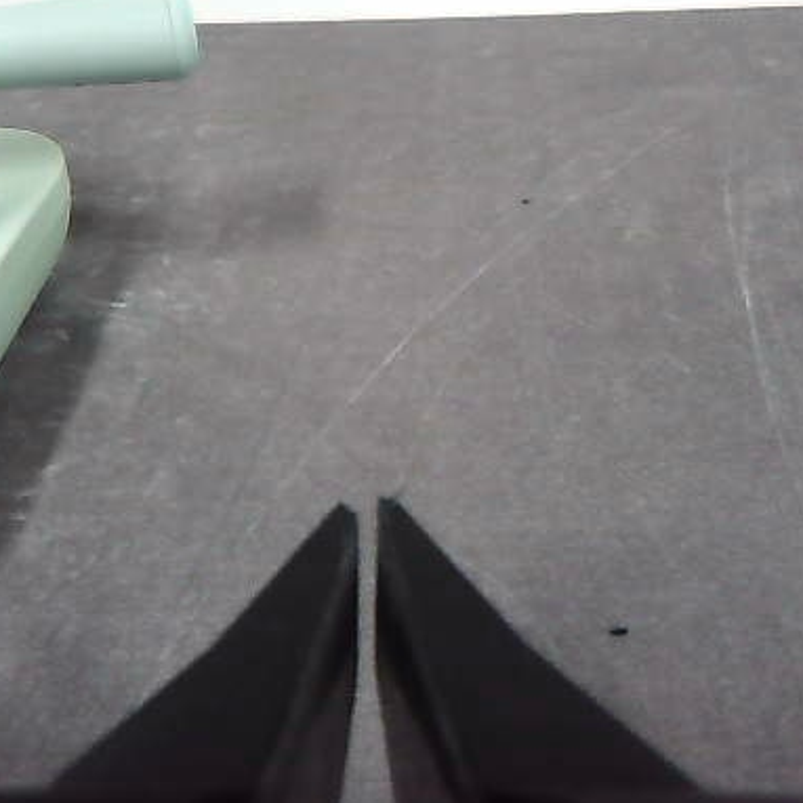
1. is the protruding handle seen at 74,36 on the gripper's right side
no
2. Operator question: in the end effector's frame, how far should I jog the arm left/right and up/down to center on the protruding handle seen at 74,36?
left 0.096 meters, up 0.042 meters
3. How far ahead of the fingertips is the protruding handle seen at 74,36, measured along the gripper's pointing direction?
about 0.223 meters
